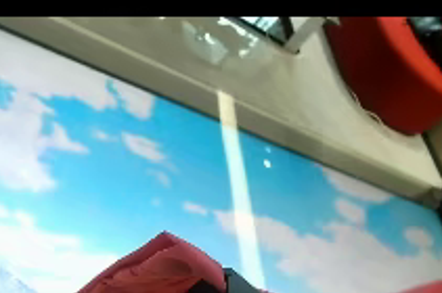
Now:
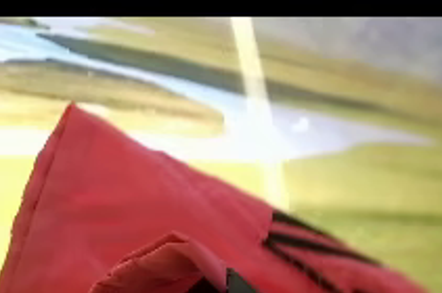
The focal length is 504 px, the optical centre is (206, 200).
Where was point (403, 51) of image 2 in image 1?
[374, 273]
